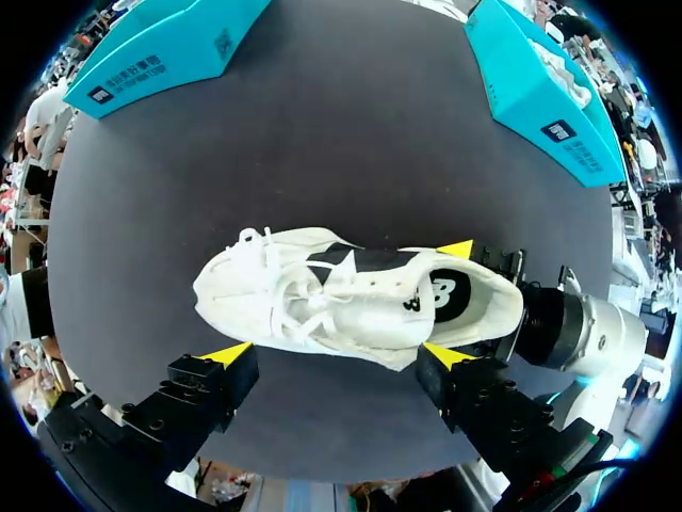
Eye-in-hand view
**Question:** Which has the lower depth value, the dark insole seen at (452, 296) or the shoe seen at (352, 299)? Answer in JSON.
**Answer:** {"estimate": "shoe"}

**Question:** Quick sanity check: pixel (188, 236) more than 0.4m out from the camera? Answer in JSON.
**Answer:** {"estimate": false}

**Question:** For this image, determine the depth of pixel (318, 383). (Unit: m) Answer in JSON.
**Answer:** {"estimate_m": 0.243}

